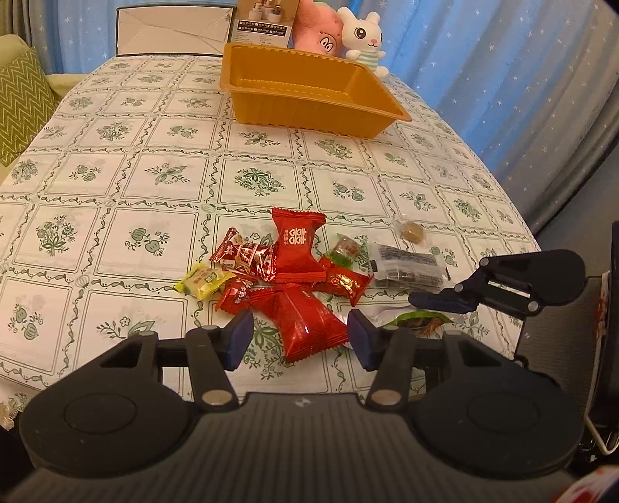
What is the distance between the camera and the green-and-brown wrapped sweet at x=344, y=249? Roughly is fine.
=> around 250 mm
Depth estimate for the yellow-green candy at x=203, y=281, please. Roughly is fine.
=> around 192 mm
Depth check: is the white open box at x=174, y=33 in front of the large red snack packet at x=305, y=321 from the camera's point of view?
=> nope
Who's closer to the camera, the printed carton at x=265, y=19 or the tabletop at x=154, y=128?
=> the tabletop
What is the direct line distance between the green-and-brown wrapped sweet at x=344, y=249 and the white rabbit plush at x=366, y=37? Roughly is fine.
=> around 562 mm
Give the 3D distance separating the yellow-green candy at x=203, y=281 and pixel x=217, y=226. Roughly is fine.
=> around 72 mm
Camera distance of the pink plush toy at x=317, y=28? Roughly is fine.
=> around 533 mm
